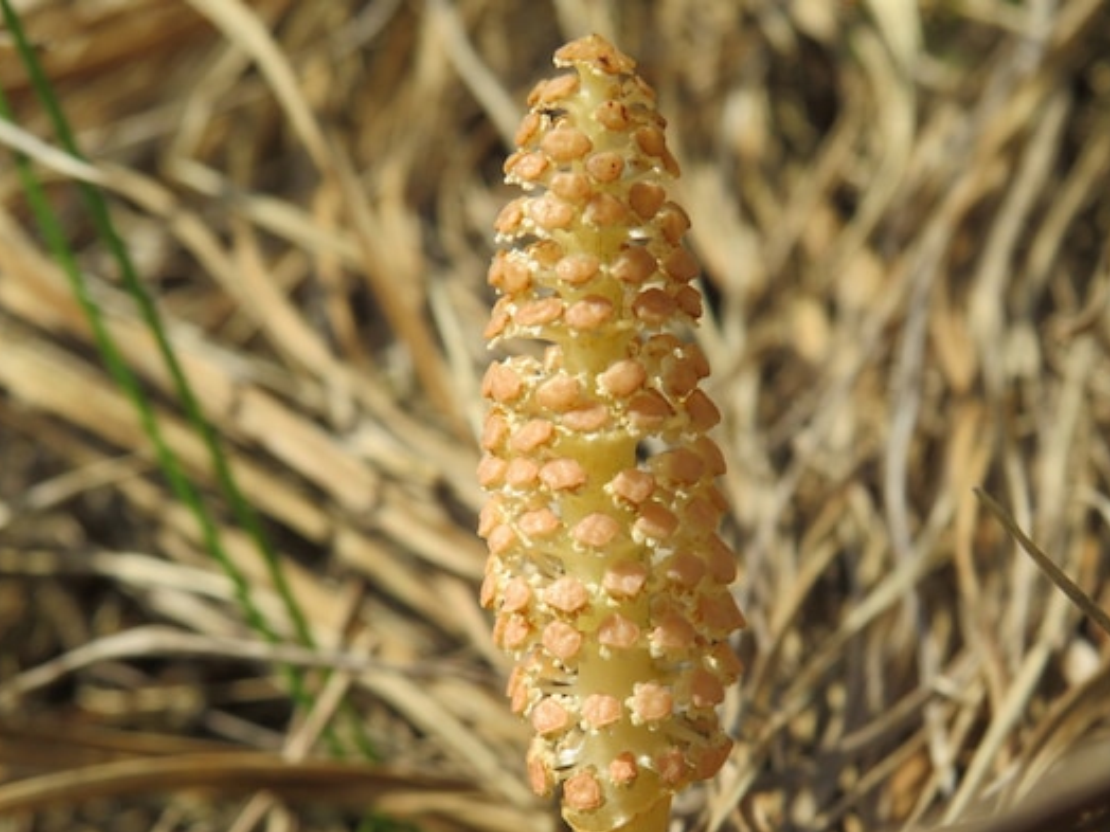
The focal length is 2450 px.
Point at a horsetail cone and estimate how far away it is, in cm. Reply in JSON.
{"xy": [606, 456], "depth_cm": 9.7}
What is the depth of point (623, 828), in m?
0.101
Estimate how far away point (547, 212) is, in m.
0.095
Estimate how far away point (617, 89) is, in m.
0.097
